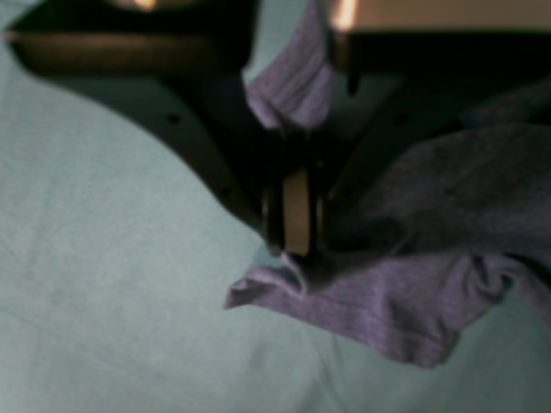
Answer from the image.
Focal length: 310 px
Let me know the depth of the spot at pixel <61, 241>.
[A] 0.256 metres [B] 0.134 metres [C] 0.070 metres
A
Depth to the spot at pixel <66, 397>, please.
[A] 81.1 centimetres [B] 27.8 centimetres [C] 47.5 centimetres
B
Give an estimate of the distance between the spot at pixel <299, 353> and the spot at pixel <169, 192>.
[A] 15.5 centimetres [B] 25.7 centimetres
A
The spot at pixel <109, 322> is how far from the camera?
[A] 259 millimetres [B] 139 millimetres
A
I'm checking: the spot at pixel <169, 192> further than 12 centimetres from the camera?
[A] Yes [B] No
A
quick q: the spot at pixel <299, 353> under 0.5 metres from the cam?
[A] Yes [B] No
A
